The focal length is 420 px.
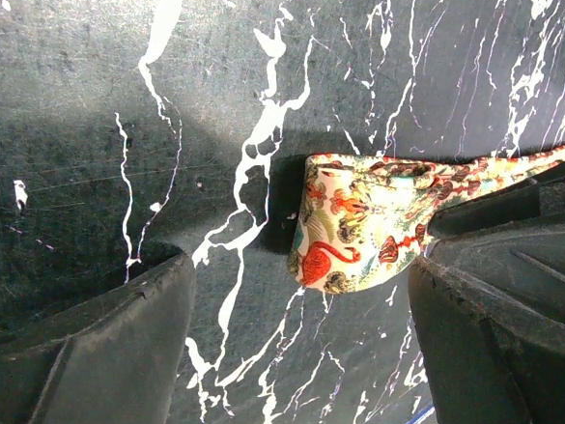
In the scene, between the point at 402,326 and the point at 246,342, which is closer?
the point at 246,342

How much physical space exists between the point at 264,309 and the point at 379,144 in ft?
0.305

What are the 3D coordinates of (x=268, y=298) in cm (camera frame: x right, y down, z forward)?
(-0.6, 3.9, 18.9)

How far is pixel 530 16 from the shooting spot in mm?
232

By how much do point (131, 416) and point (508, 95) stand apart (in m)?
0.266

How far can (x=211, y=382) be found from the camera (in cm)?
19.0

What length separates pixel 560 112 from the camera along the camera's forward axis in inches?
12.75

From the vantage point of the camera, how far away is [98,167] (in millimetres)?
119

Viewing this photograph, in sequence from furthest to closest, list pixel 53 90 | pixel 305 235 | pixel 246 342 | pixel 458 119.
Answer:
pixel 458 119 > pixel 246 342 > pixel 305 235 > pixel 53 90

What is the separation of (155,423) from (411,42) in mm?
171

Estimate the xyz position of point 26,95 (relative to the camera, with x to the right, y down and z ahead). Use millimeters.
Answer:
(-60, -28, 102)

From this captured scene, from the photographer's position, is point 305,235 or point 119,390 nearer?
point 119,390

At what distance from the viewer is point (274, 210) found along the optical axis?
16.9cm

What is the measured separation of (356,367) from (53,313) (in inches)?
8.12

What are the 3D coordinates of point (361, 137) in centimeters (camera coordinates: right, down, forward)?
(3.5, -3.3, 18.3)

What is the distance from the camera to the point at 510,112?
0.873ft

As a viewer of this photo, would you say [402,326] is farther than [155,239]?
Yes

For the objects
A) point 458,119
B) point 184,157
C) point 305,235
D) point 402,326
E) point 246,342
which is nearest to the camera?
point 184,157

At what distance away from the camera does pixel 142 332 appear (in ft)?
0.342

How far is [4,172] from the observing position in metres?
0.105

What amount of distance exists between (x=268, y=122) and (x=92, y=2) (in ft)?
0.211

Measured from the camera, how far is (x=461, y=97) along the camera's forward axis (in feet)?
0.725

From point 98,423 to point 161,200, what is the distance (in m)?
0.069
